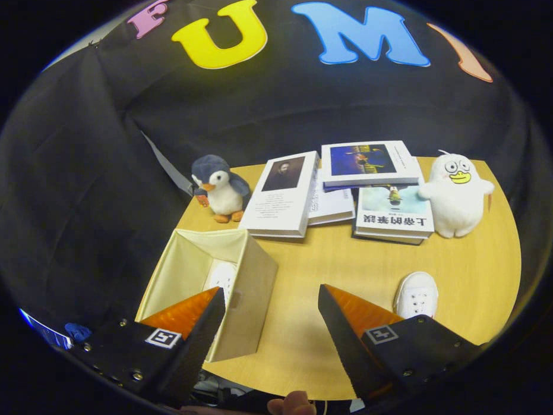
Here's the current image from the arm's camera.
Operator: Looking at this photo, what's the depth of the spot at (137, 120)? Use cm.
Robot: 69.9
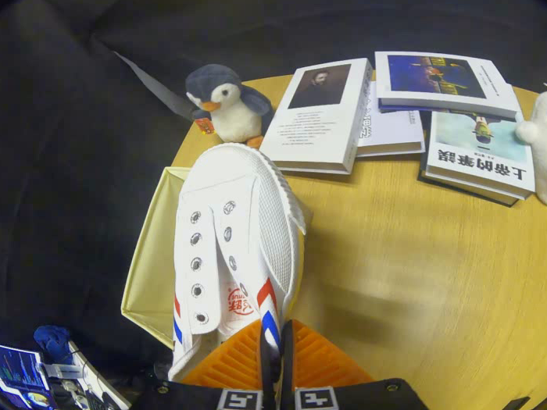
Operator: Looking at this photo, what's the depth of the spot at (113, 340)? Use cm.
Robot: 86.0
